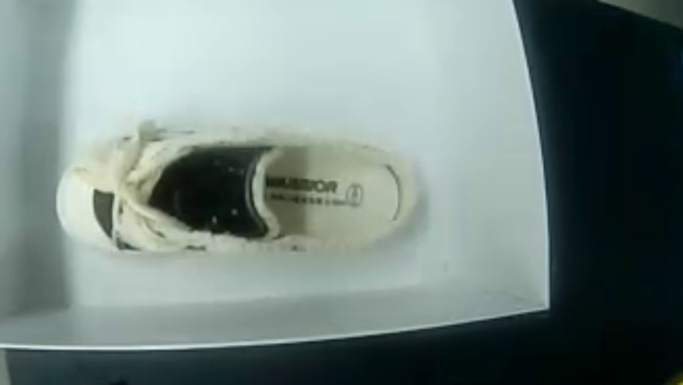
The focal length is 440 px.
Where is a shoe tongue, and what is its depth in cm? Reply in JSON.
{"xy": [211, 188], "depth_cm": 27.1}
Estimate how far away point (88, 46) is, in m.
0.339
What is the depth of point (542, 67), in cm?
34.3
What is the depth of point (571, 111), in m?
0.343
